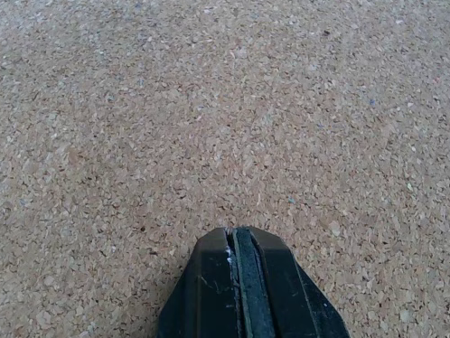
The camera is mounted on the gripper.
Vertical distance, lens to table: 10.0 centimeters.
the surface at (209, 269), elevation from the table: 2.9 centimeters.
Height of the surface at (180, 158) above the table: 0.0 centimeters.
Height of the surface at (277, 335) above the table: 3.6 centimeters.
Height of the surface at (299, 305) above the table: 3.4 centimeters.
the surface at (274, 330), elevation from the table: 3.6 centimeters.
